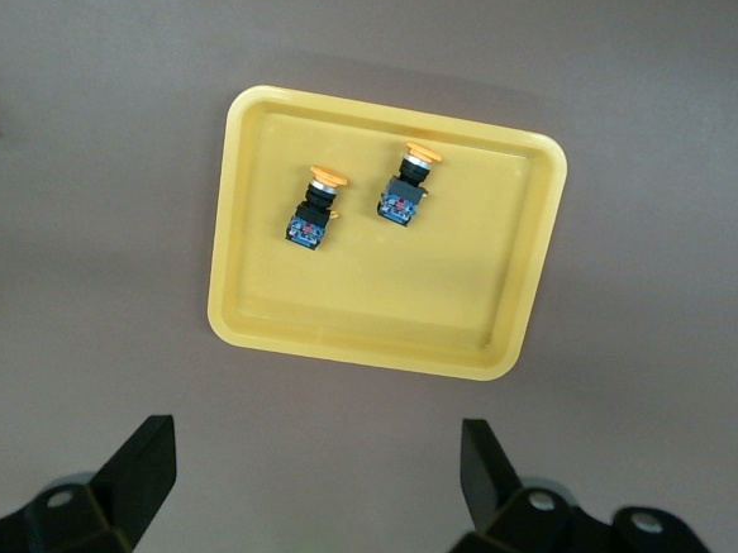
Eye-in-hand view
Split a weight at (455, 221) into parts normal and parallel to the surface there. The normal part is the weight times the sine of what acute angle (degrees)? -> 89
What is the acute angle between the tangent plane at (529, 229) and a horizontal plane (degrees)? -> 67
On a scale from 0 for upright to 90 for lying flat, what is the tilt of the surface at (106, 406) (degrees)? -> 90
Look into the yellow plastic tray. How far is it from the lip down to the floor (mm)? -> 28
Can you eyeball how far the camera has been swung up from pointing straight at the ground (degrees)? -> 16
